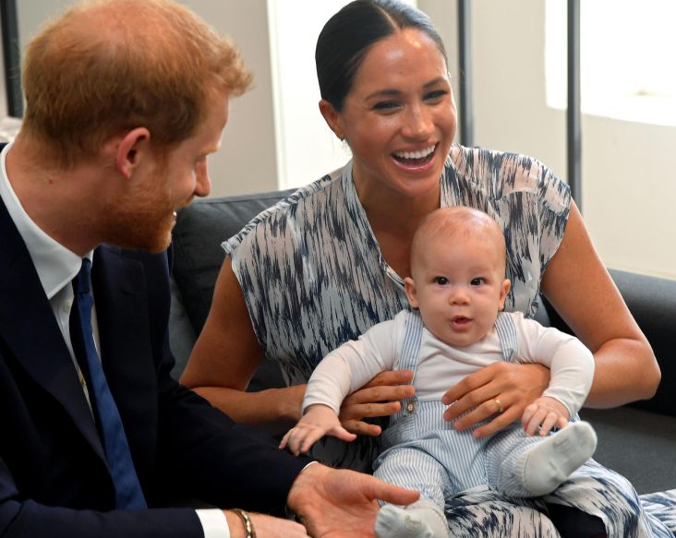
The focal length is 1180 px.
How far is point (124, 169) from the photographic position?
1.65m

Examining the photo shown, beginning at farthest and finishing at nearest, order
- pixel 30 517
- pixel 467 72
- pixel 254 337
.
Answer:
1. pixel 467 72
2. pixel 254 337
3. pixel 30 517

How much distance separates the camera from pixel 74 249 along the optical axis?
1.75 m

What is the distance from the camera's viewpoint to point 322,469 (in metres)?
1.97

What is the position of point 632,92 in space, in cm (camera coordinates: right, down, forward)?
(124, -74, 498)

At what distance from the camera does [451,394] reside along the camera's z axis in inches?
79.9

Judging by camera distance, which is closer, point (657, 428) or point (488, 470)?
point (488, 470)

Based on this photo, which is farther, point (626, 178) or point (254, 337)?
point (626, 178)

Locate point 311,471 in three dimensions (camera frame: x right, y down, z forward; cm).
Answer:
(-4, 34, 197)

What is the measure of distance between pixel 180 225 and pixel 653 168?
8.07ft

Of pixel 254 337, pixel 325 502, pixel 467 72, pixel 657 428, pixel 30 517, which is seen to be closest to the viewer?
pixel 30 517

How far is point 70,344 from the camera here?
71.6 inches

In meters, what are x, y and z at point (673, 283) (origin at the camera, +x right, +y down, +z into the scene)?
(0.84, 0.04, 2.96)

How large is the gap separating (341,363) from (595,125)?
2.99m

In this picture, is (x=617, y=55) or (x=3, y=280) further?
(x=617, y=55)

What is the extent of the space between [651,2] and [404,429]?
3248mm

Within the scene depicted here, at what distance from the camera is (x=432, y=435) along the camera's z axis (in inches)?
80.3

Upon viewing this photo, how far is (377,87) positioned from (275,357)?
599mm

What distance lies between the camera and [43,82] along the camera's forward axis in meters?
1.64

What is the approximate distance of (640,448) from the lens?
280 centimetres

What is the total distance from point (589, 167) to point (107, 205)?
351 cm

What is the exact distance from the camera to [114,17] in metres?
1.64

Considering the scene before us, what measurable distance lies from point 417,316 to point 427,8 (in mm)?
3037
